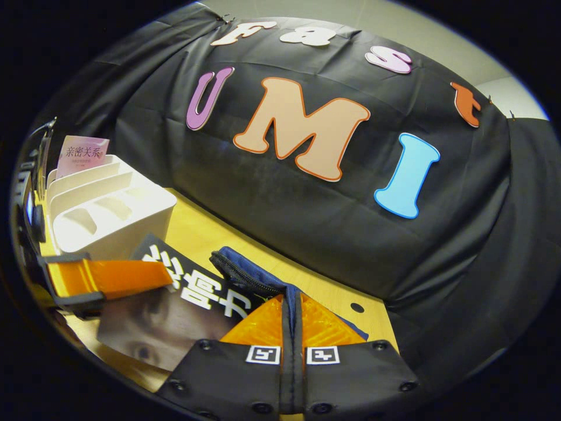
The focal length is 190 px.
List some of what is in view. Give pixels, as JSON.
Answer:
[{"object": "white bookshelf", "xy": [107, 216]}, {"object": "pink book", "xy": [83, 152]}, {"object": "schoolbag", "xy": [247, 275]}]

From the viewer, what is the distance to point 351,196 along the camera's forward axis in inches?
23.04

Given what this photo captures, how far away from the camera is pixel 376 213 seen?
0.567 metres

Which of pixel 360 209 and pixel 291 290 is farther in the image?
pixel 360 209

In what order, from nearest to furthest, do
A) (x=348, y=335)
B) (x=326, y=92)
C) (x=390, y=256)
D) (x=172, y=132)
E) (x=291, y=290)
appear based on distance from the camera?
(x=348, y=335)
(x=291, y=290)
(x=326, y=92)
(x=390, y=256)
(x=172, y=132)

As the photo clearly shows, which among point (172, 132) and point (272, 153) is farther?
point (172, 132)

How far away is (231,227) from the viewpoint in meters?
0.773

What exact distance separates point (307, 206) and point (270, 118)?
0.379m

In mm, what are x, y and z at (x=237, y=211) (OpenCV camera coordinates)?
(-175, 6, 743)

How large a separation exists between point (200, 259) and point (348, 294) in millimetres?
545

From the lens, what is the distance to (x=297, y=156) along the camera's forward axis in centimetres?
60.8

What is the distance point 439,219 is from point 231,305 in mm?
691

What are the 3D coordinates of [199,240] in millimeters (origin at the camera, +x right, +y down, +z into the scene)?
(-274, 110, 578)

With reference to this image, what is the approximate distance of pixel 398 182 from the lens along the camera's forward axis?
1.672ft

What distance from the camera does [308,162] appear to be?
0.604 m

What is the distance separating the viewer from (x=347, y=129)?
0.521 metres

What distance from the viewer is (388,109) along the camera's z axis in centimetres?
45.0

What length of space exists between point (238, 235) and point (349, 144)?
56.6 centimetres
